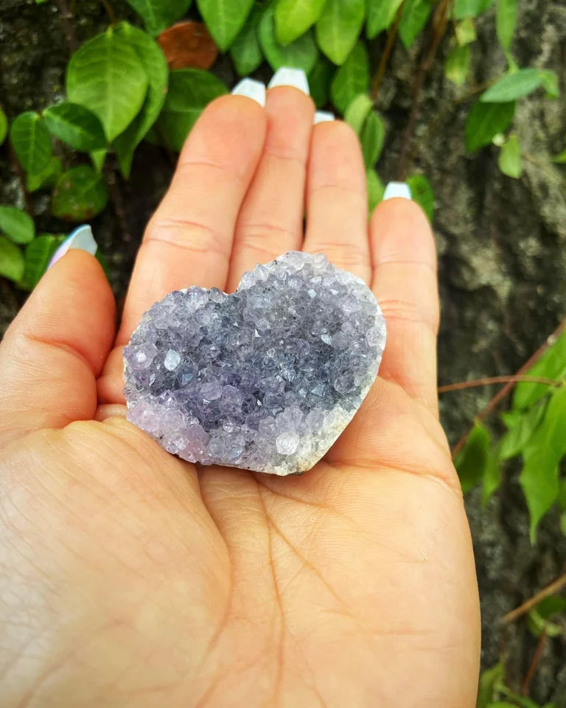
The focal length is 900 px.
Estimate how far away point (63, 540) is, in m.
0.153
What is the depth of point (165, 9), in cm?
20.4
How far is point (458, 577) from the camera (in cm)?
16.9
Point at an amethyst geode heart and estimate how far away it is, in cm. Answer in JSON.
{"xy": [256, 366], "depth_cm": 18.2}
